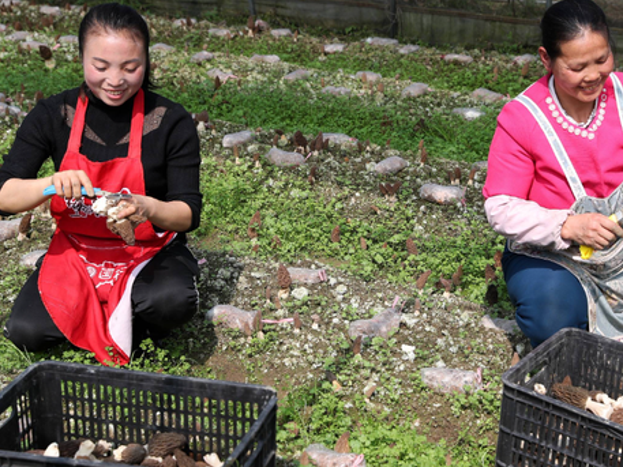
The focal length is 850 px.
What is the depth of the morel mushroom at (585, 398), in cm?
309.2
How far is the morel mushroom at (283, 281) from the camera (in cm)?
437.1
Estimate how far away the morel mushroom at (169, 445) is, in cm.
285.4
